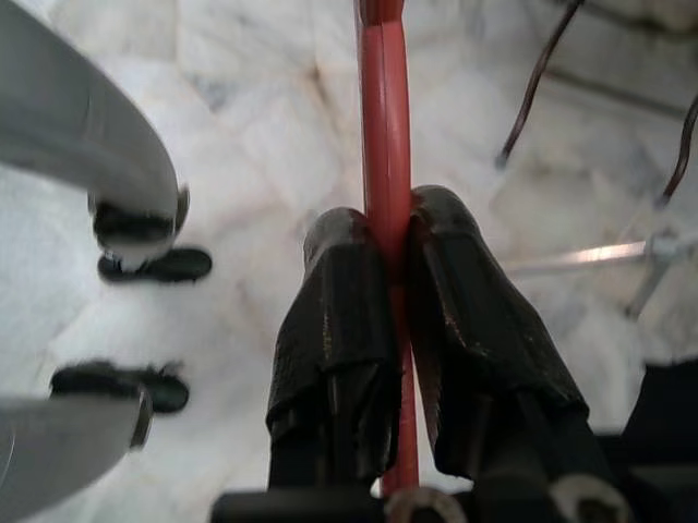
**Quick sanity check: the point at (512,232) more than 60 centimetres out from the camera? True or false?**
true

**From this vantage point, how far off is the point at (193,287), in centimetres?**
Approximately 75.3 centimetres.

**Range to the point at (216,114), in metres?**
0.867 metres or so.

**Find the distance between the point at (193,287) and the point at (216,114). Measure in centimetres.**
Around 35.6 centimetres, point to point.

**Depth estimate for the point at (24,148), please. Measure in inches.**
9.6 inches from the camera.

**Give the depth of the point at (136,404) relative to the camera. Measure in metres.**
Looks like 0.415 metres.

